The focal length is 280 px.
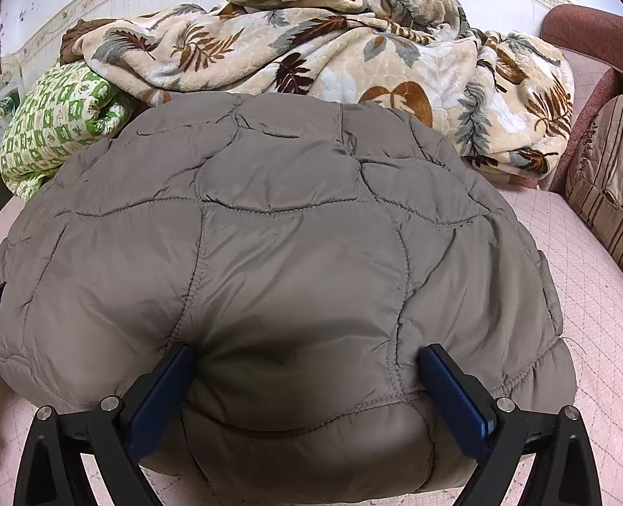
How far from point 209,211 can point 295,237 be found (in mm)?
45

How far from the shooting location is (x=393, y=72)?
1.044ft

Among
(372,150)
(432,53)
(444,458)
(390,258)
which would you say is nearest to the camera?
(444,458)

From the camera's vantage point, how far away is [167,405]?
74 millimetres

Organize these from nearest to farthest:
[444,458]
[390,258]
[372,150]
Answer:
[444,458] < [390,258] < [372,150]

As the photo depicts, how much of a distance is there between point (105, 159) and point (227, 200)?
0.120 metres

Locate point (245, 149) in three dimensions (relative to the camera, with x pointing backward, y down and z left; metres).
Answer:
(-0.159, -0.065, 0.040)

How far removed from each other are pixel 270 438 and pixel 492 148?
16.38 inches

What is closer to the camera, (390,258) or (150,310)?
(150,310)

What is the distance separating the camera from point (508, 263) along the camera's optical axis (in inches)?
4.85

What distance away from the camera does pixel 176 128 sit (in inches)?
6.91

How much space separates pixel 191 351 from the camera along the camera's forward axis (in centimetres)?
9.7

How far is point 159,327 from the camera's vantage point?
0.100m

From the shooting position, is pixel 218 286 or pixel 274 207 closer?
pixel 218 286

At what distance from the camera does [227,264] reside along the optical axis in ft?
0.365

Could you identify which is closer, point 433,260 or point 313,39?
point 433,260

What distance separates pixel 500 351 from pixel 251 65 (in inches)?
16.79

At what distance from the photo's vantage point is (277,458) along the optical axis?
0.080 metres

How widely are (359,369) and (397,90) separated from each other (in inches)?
14.41

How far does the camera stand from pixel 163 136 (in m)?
0.164

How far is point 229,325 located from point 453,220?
0.433 feet

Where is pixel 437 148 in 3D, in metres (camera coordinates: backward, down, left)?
(-0.234, -0.103, -0.122)

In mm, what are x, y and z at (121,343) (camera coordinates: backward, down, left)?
(-96, 39, 84)
